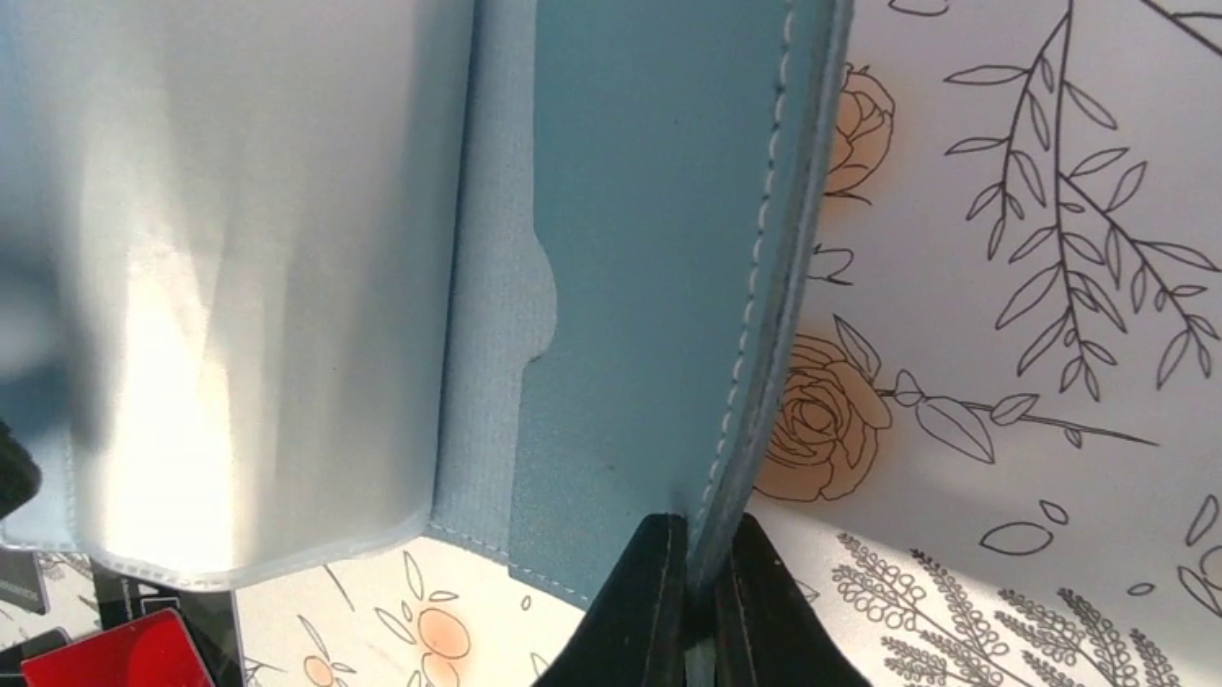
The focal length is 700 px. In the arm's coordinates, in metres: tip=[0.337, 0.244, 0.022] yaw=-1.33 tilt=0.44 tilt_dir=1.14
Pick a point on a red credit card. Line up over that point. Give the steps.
Red credit card: pixel (136, 655)
Going straight down, the gripper lands at: (741, 506)
Offset right in the image ≈ -0.164 m
Offset up in the image ≈ -0.068 m
Image right, in the arm's axes = (cos(yaw), sin(yaw)) = (cos(-1.33), sin(-1.33)) = (0.238, -0.971)
Image up, in the arm's axes = (-sin(yaw), cos(yaw)) = (0.971, 0.238)
Move = offset right · image right + offset up · image up = -0.164 · (0.238, -0.971) + (-0.068) · (0.971, 0.238) = (-0.105, 0.143) m
New position = tip + move = (0.337, 0.244) + (-0.105, 0.143) = (0.232, 0.387) m
Length of the move = √((-0.105)² + 0.143²) = 0.177 m
Lined up already (within 0.02 m)? 0.177 ≥ 0.02, so no
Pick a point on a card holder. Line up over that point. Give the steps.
Card holder: pixel (637, 123)
Going straight down, the gripper lands at: (741, 506)
Offset right in the image ≈ -0.013 m
Offset up in the image ≈ 0.058 m
Image right, in the arm's axes = (cos(yaw), sin(yaw)) = (cos(-1.33), sin(-1.33)) = (0.238, -0.971)
Image up, in the arm's axes = (-sin(yaw), cos(yaw)) = (0.971, 0.238)
Move = offset right · image right + offset up · image up = -0.013 · (0.238, -0.971) + 0.058 · (0.971, 0.238) = (0.053, 0.026) m
New position = tip + move = (0.337, 0.244) + (0.053, 0.026) = (0.390, 0.270) m
Length of the move = √(0.053² + 0.026²) = 0.059 m
Lined up already (within 0.02 m)? 0.059 ≥ 0.02, so no
